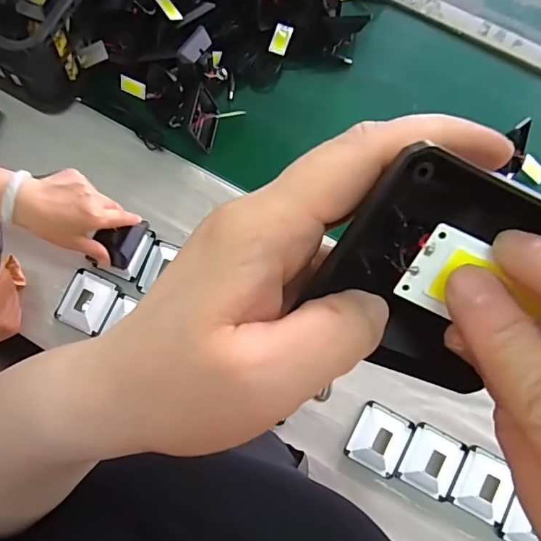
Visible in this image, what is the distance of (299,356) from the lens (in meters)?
0.12

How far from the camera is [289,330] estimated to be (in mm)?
121

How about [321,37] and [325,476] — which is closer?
[325,476]

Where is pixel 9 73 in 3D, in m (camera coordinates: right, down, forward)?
(-0.394, -0.291, 0.680)

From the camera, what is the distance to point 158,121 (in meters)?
0.75

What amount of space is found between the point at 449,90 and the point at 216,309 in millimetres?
811

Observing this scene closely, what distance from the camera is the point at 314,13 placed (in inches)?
30.21

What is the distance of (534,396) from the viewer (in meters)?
0.12

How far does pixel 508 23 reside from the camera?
0.86 meters

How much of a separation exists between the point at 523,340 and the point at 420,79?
781mm

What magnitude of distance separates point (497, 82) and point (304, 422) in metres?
0.61

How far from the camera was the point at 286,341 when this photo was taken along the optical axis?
0.387 feet

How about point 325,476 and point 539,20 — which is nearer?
point 325,476

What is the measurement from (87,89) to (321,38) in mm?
374

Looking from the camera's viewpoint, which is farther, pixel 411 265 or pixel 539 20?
pixel 539 20

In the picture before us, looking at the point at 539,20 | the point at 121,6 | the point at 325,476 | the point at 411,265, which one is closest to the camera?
the point at 411,265

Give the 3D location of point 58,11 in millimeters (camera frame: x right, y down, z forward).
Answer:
(-289, -342, 623)

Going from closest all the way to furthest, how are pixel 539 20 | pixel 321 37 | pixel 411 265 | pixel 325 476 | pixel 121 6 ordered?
pixel 411 265, pixel 325 476, pixel 121 6, pixel 321 37, pixel 539 20

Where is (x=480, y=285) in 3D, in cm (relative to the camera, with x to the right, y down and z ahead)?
(5.5, 0.5, 13.7)

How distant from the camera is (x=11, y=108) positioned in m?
0.70

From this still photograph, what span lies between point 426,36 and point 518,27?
0.482 feet

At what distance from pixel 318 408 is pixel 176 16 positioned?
0.59 metres

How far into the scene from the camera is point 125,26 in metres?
0.72
